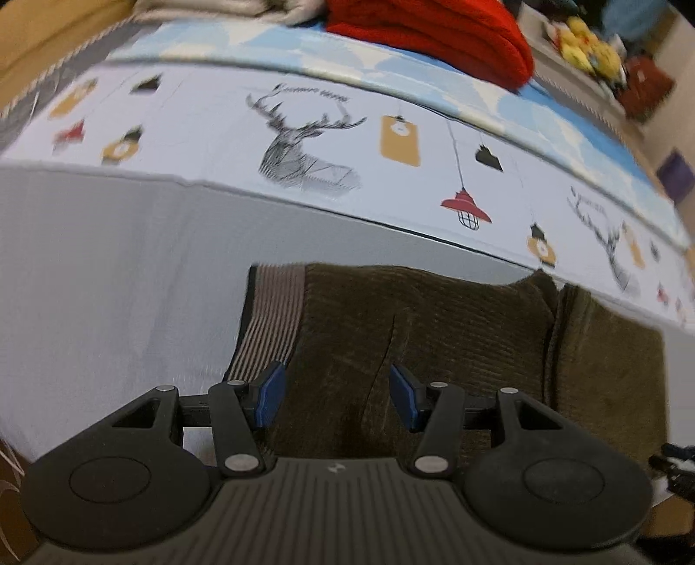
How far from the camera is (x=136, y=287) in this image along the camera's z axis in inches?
10.50

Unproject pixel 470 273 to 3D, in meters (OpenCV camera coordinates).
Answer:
(0.155, -0.020, 0.359)

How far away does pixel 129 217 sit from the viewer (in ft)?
0.979

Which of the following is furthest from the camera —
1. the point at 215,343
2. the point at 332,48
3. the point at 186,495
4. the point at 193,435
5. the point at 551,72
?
the point at 551,72

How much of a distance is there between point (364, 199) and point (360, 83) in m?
0.308

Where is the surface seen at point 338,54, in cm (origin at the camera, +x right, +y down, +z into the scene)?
(-0.1, -51.8, 57.4)

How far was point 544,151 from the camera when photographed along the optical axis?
56.9 centimetres

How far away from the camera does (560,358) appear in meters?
0.294

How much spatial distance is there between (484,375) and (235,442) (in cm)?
27.8

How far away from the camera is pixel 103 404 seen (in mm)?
212

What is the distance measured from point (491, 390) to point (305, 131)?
15.74 inches

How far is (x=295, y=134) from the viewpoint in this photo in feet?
1.341

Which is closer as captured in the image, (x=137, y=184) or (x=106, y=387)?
(x=106, y=387)

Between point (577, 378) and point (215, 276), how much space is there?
409 millimetres

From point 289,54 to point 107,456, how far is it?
0.709 metres

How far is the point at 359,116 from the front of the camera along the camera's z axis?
1.513 ft

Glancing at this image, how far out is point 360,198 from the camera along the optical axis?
0.374 m

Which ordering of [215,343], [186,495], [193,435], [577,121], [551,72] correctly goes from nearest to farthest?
[186,495] → [193,435] → [215,343] → [577,121] → [551,72]

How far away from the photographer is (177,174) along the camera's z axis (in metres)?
0.337

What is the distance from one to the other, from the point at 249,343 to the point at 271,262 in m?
0.117

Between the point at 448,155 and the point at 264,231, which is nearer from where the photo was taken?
the point at 264,231

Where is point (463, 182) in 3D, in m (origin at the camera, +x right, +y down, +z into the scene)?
(0.185, -0.161, 0.440)

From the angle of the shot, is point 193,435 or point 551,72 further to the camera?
point 551,72
